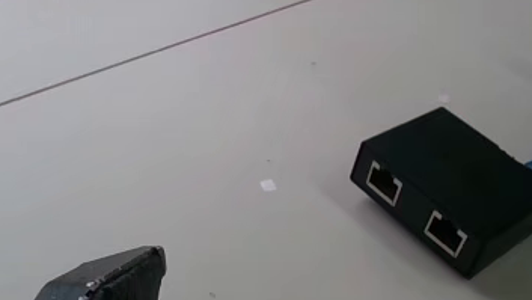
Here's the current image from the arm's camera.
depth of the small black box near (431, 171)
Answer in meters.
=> 0.200
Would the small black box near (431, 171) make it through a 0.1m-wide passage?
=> yes
